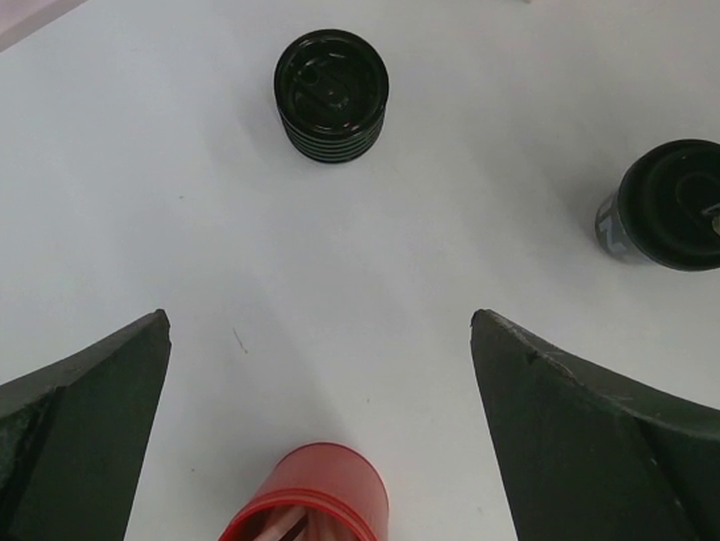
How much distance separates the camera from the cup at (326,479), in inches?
Looks like 13 in.

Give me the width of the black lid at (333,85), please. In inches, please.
My estimate is 3 in.

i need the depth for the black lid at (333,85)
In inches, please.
The camera is 16 in from the black lid at (333,85).

